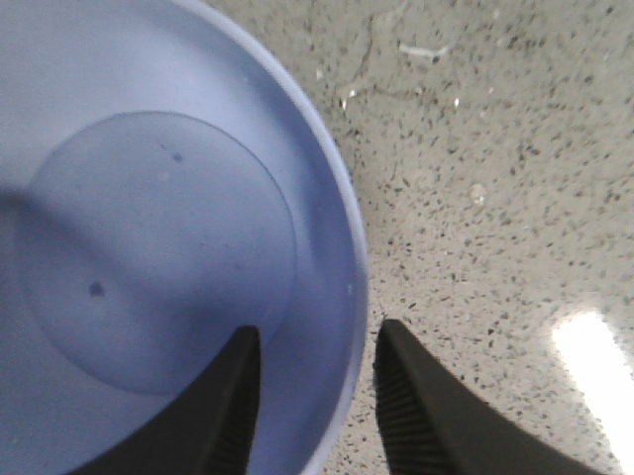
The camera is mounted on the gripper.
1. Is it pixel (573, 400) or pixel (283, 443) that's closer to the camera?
pixel (283, 443)
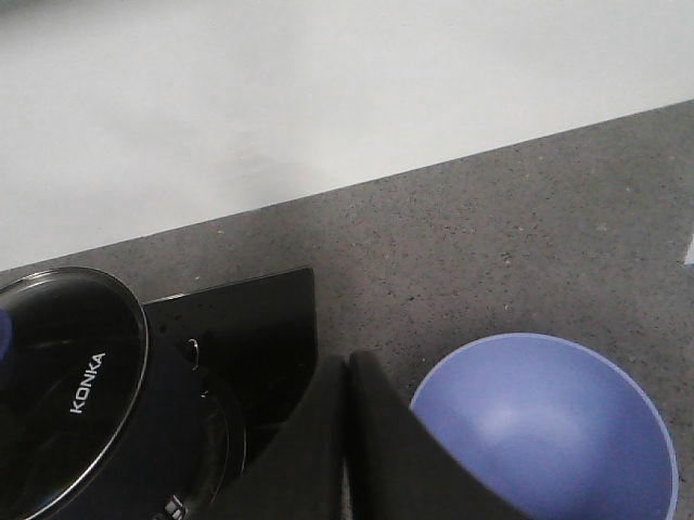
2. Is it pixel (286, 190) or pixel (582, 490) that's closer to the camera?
pixel (582, 490)
